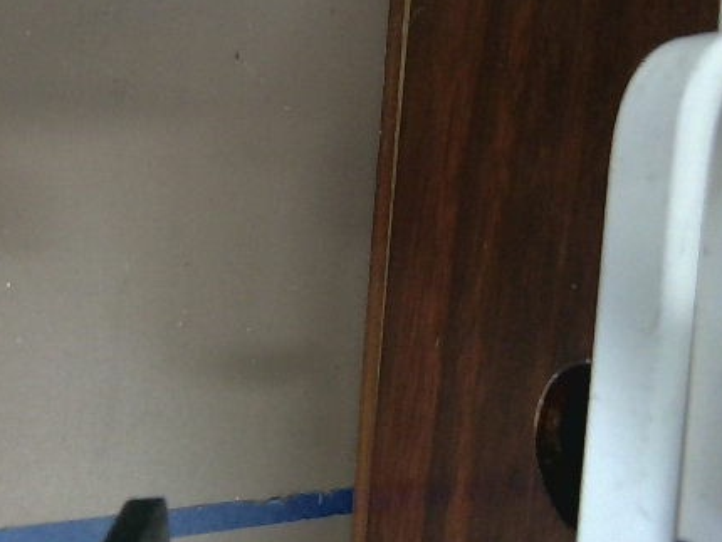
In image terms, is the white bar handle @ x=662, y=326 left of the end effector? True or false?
false
